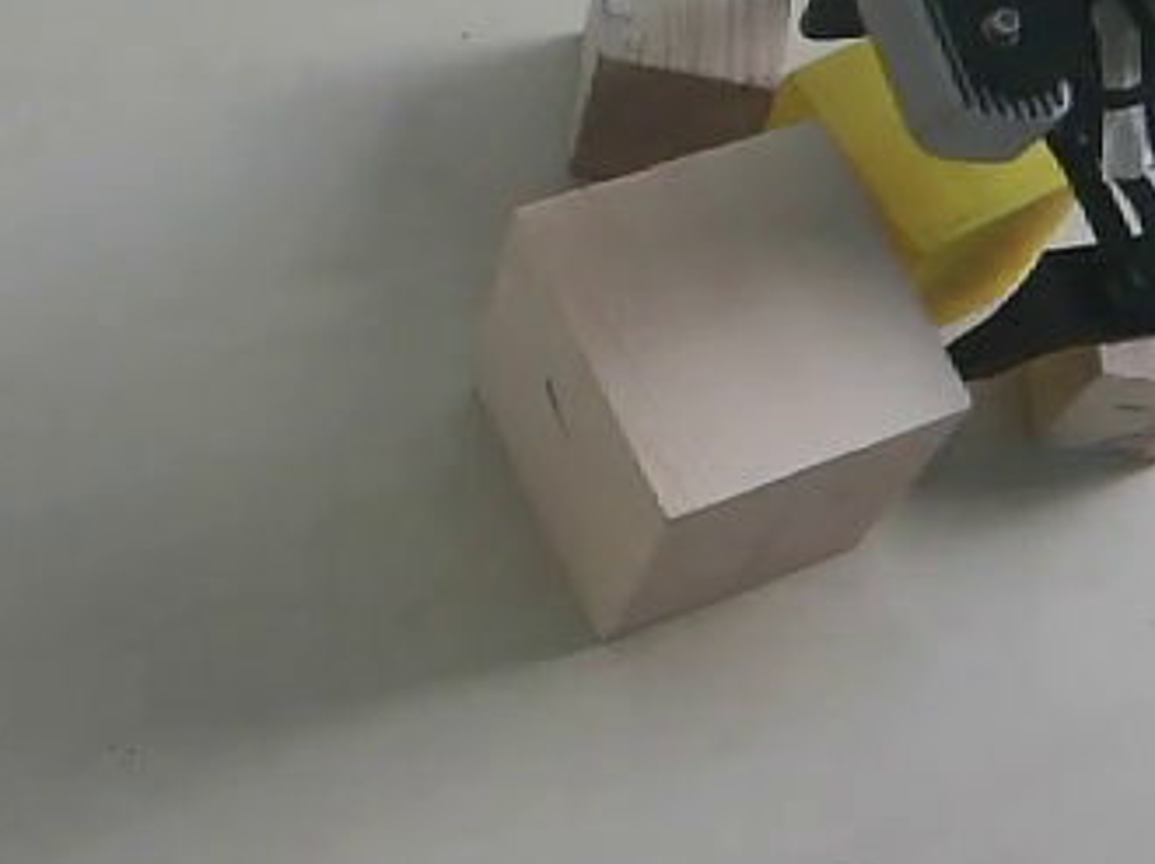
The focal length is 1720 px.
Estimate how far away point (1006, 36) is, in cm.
32.1
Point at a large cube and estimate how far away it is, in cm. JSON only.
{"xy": [715, 369], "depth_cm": 37.4}
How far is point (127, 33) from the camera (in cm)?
47.5
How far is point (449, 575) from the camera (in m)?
0.433
